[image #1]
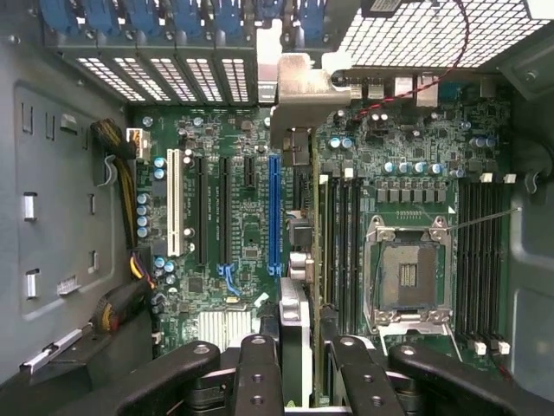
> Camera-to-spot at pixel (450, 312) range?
29.5 cm
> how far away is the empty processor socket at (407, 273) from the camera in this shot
29.7 cm
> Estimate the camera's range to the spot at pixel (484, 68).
25.6 cm
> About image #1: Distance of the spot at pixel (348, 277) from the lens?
29.5 cm
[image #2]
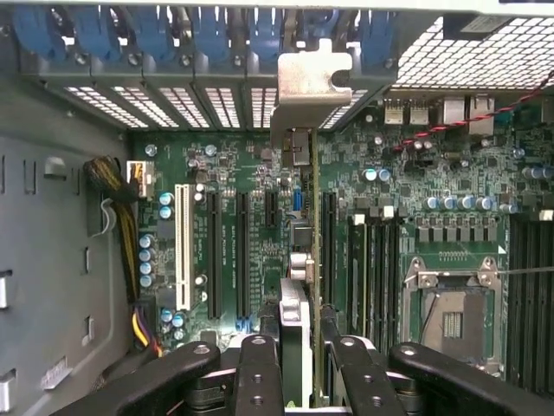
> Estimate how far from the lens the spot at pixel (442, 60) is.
17.2 cm
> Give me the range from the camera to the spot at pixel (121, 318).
23.0 cm
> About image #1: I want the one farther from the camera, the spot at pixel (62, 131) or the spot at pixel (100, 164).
the spot at pixel (100, 164)
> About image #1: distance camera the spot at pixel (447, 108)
29.5 cm
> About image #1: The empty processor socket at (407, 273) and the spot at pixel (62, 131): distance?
27.8 cm
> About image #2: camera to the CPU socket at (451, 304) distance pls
25.5 cm
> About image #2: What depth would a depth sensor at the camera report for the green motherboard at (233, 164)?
24.7 cm
